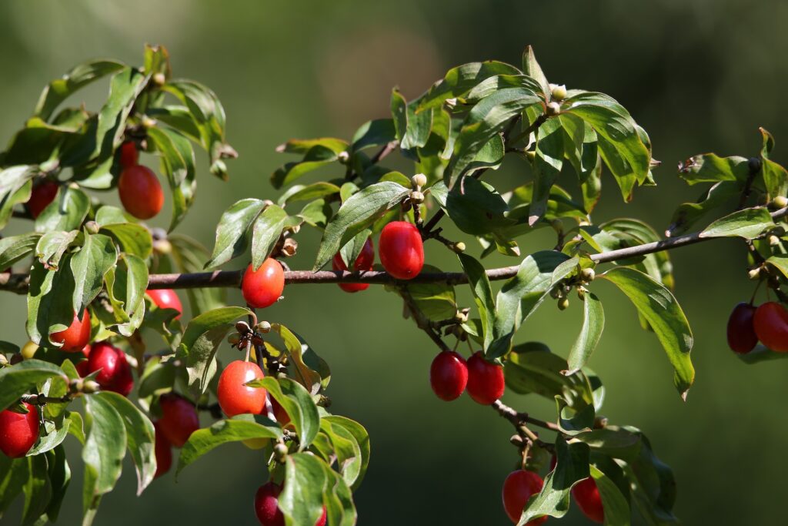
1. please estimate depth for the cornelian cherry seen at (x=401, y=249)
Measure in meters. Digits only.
0.375
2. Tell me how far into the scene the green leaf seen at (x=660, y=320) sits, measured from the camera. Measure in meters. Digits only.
0.375
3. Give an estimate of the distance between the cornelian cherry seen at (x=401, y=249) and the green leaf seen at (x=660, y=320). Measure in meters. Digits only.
0.077
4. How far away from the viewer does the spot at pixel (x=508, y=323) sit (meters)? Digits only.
0.359
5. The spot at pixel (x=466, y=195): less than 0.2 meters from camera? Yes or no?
no
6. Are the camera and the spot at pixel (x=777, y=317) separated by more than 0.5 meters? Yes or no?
no
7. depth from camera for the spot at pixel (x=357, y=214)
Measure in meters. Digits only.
0.361
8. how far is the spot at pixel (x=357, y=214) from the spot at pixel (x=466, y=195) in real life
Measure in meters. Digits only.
0.034
